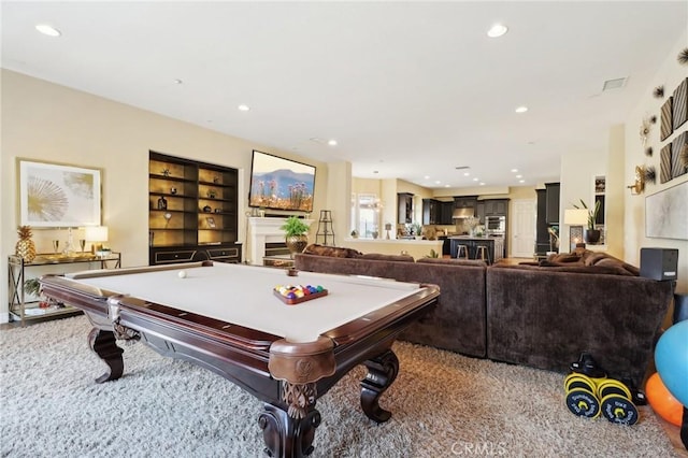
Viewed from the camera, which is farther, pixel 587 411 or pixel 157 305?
pixel 587 411

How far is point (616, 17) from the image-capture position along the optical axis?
2459mm

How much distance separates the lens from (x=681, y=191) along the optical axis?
2578 mm

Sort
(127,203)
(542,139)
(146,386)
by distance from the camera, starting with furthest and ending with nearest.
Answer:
(542,139) > (127,203) > (146,386)

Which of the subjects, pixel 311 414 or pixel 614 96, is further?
pixel 614 96

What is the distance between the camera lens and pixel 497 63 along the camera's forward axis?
3.18 meters

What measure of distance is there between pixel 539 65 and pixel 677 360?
282 cm

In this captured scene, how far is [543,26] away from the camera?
2.57 metres

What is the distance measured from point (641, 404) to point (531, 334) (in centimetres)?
69

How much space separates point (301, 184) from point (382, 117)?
119 inches

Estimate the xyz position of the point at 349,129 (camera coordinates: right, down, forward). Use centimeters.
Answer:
(10, -168, 540)

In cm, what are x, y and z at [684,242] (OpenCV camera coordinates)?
(274, 11, 258)

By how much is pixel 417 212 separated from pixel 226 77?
31.7 feet

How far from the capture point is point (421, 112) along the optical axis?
178 inches

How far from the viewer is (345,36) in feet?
9.04

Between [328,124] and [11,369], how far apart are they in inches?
177

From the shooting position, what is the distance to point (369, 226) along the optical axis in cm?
1070

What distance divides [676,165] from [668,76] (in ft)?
3.29

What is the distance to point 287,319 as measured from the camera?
50.3 inches

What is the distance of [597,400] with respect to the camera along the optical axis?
73.8 inches

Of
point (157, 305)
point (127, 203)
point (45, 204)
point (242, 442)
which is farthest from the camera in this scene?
point (127, 203)

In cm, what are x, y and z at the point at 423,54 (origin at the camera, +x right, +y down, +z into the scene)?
(75, -165, 302)

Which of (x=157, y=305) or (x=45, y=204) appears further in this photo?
(x=45, y=204)
